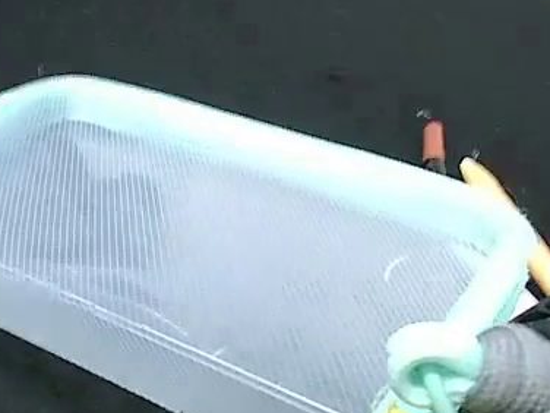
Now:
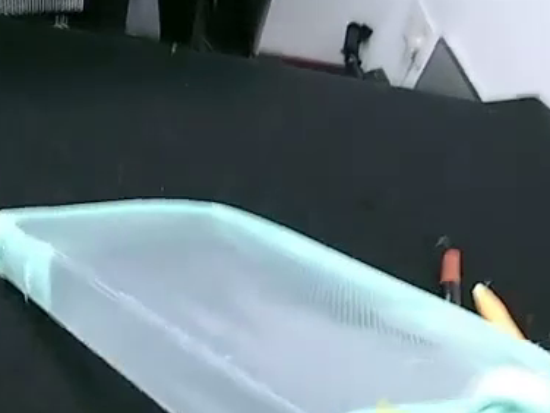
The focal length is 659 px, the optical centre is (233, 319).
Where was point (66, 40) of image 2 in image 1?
out of view
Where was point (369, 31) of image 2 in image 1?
out of view
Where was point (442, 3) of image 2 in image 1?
out of view
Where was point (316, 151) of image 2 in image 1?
[269, 21]
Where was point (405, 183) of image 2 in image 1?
[374, 49]
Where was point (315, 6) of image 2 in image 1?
out of view
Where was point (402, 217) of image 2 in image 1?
[374, 88]
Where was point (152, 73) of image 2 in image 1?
out of view
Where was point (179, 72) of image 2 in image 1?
out of view
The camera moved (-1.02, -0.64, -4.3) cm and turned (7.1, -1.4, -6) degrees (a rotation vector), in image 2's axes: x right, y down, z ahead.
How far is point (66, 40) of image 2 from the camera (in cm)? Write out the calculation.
In image 1: out of view, so can't triangulate
Depth by eye: about 50.0 cm
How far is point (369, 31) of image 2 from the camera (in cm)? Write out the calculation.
In image 1: out of view, so can't triangulate
Depth by eye: about 131.8 cm
